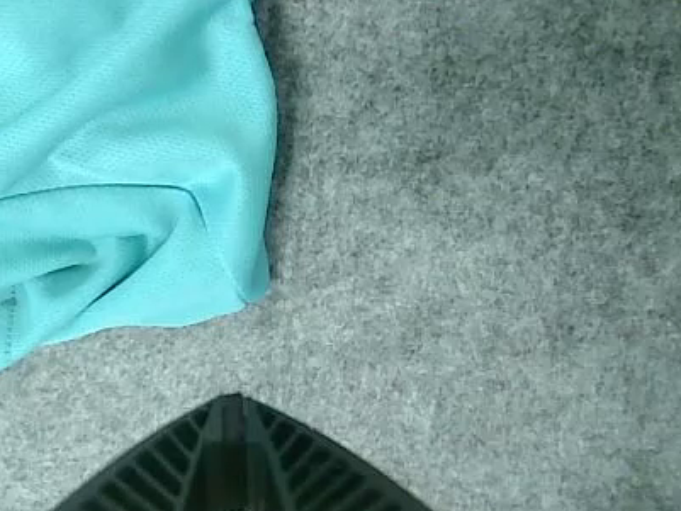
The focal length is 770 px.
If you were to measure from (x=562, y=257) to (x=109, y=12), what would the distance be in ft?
0.453

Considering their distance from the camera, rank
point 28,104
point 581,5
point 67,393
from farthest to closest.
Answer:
point 67,393, point 581,5, point 28,104

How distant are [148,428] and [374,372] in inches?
2.86

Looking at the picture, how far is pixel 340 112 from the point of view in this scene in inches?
8.51

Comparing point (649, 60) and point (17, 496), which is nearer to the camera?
point (649, 60)

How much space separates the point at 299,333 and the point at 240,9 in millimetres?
93

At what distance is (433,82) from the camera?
0.705 ft

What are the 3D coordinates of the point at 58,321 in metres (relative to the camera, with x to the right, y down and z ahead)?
(-0.078, 0.018, 0.208)

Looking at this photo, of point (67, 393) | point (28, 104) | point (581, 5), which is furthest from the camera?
point (67, 393)

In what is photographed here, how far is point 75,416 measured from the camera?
234mm

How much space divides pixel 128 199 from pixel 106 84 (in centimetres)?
3.1

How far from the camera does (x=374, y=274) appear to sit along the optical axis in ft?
0.735

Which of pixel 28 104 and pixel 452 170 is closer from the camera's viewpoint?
pixel 28 104

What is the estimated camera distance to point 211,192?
0.650 feet

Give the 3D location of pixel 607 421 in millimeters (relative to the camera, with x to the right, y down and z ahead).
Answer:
(79, 50, 232)

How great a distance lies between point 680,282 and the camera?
0.225 m

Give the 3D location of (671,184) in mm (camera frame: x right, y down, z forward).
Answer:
(91, -19, 220)

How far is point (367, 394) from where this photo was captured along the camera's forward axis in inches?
9.06

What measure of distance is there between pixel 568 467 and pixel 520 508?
0.019m

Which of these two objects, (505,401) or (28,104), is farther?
(505,401)

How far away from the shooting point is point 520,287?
0.225 metres

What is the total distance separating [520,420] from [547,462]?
0.053 feet

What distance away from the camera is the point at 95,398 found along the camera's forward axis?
23.3 cm
